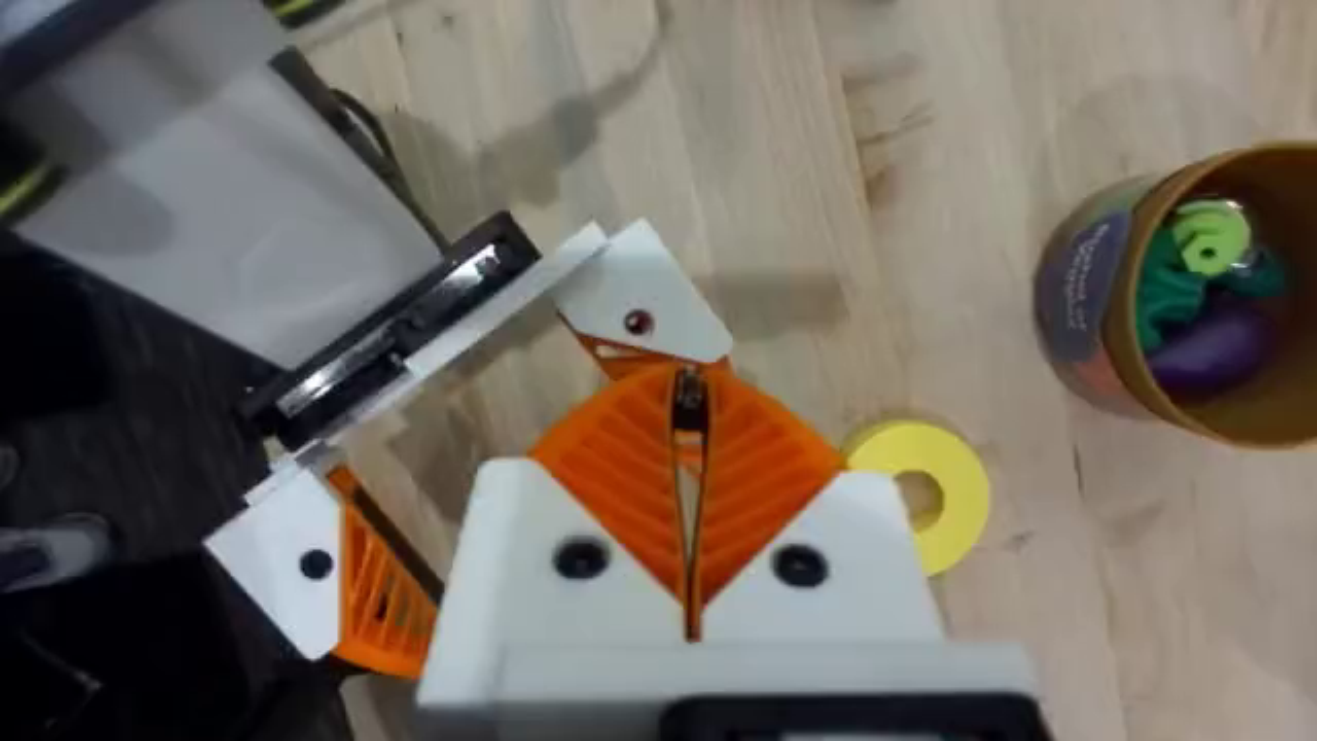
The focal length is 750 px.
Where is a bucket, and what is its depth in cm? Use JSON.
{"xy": [1260, 414], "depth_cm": 37.4}
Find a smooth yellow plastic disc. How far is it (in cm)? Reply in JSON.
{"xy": [898, 449], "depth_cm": 42.0}
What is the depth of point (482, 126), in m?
0.407
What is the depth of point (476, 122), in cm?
40.7
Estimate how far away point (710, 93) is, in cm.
41.0
